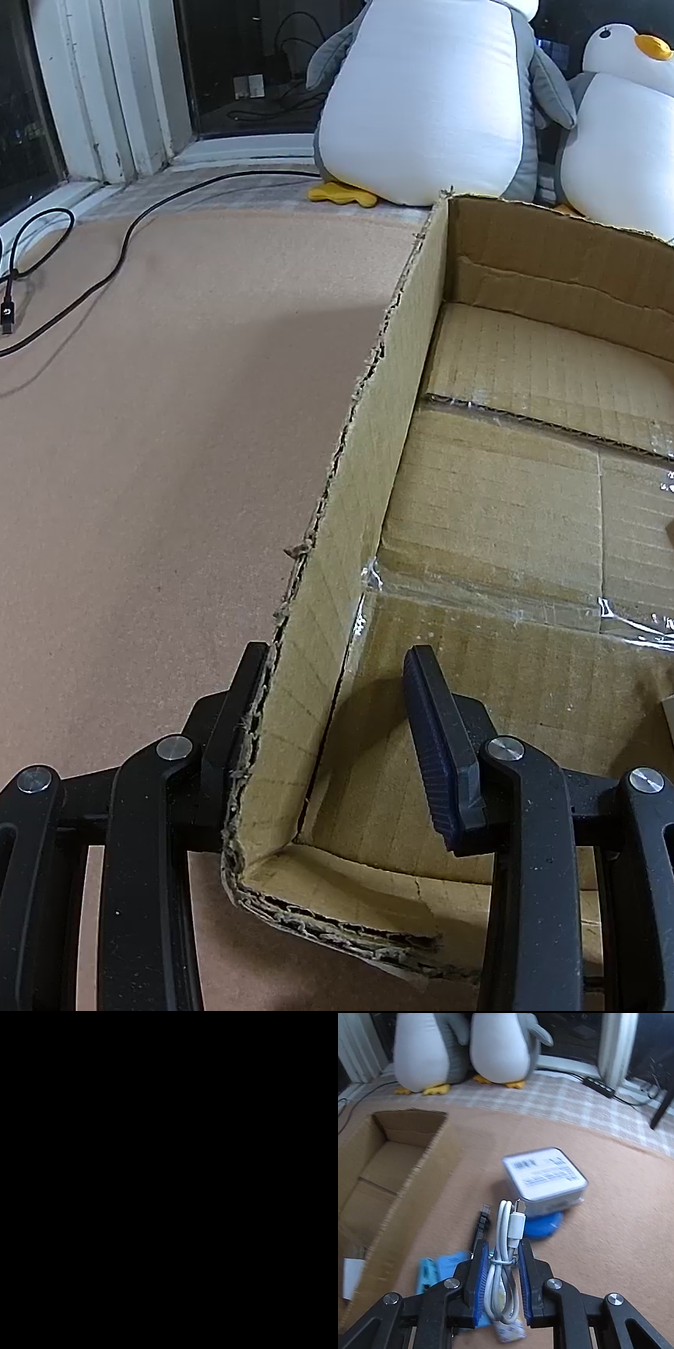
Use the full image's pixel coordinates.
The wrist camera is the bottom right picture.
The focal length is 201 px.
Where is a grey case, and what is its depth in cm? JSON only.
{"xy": [544, 1176], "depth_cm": 18.5}
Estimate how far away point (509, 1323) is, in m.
0.105
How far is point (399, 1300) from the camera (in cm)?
6.6
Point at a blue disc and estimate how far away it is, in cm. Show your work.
Location: (544, 1224)
Edges: (542, 1216), (545, 1238)
Apparent size = sqrt((545 - 542)^2 + (1238 - 1216)^2) = 22 px
True size ≈ 2.1 cm
Distance from the camera = focal length * true size / apparent size = 201 * 2.1 / 22 = 19.2 cm
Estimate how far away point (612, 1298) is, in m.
0.065
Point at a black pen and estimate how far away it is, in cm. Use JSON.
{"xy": [482, 1227], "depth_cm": 19.3}
